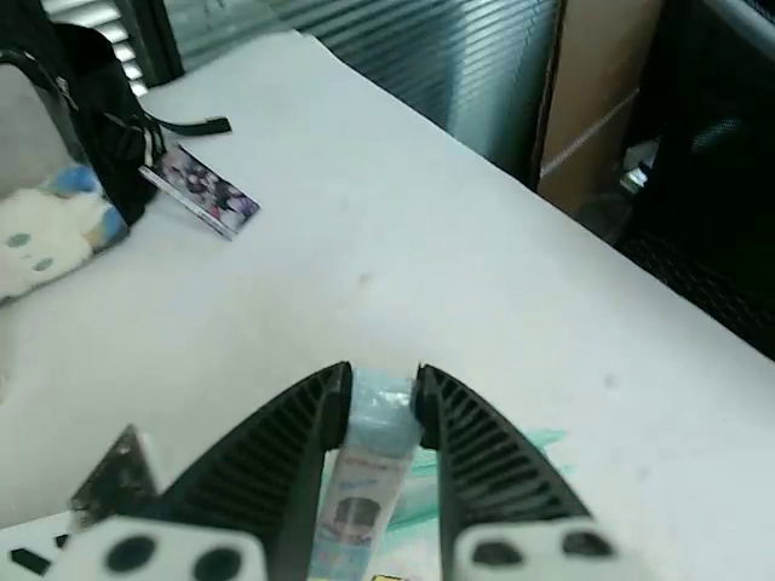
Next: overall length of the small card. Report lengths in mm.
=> Tip to tip, the small card measures about 97 millimetres.
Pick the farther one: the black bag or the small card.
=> Of the two, the black bag and the small card, the farther is the small card.
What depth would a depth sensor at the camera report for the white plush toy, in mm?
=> The range from the camera to the white plush toy is 440 millimetres.
